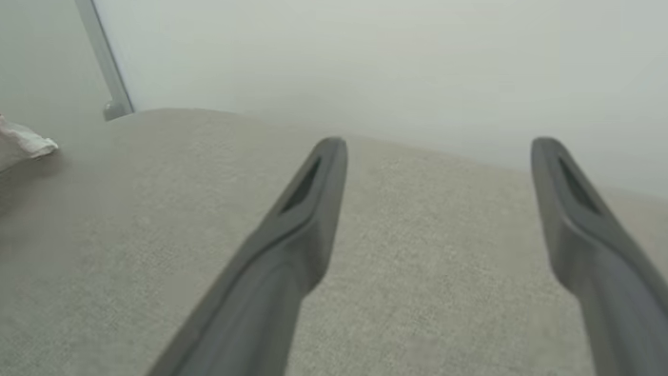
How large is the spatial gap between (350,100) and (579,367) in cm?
51.3

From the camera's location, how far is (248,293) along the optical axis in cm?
7.5

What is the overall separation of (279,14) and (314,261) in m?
0.660

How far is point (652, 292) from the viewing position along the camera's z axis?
0.206 ft

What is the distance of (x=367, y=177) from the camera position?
0.432m

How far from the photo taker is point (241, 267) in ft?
0.261

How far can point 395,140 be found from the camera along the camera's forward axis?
2.202 ft

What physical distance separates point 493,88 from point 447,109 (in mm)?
75

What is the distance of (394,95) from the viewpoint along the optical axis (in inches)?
24.89

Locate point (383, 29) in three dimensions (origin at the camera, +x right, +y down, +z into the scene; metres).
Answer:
(0.061, -0.208, 0.590)

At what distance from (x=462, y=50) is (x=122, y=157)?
0.398m

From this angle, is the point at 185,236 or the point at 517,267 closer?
the point at 517,267

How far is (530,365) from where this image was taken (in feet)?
0.805

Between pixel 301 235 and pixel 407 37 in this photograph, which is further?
pixel 407 37

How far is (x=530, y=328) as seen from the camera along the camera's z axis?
26.3 centimetres

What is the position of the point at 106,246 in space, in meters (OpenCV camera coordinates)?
(-0.172, 0.042, 0.406)

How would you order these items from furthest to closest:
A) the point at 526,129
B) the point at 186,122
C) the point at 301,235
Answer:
1. the point at 186,122
2. the point at 526,129
3. the point at 301,235

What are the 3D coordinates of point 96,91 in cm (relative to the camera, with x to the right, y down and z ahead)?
(-46.7, -19.7, 101.3)

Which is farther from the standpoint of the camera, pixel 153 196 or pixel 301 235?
pixel 153 196

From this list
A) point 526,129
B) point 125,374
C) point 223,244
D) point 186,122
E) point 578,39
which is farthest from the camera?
point 186,122

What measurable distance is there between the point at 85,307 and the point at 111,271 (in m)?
0.032

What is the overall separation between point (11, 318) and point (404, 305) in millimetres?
260

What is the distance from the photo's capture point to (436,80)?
0.580 m
